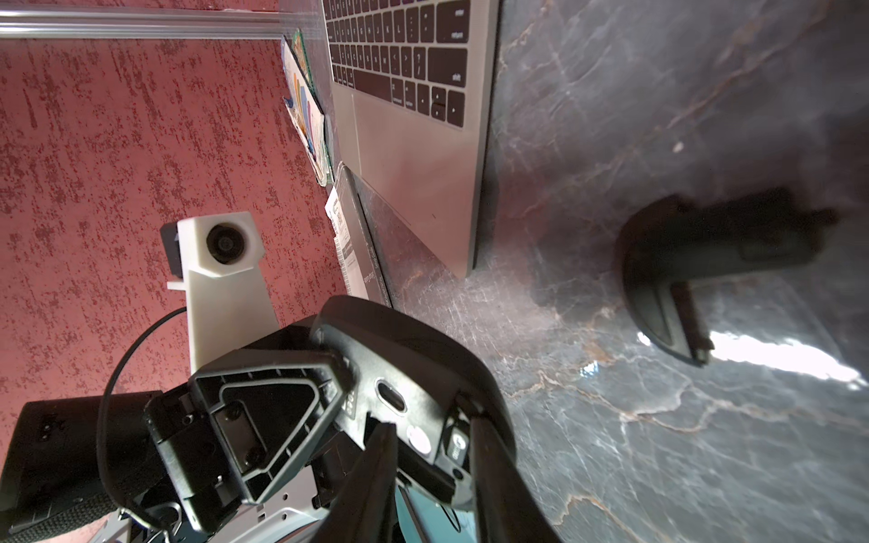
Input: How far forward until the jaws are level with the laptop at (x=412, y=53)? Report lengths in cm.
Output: 17.3cm more.
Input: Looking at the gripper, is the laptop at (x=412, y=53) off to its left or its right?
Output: That's left.
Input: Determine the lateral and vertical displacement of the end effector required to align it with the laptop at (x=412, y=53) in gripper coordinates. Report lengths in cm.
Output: You'd move 1.3cm left and 11.4cm up.
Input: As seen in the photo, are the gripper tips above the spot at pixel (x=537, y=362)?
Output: No.
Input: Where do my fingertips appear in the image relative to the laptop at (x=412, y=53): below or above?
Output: In the image, the fingertips are below the laptop at (x=412, y=53).
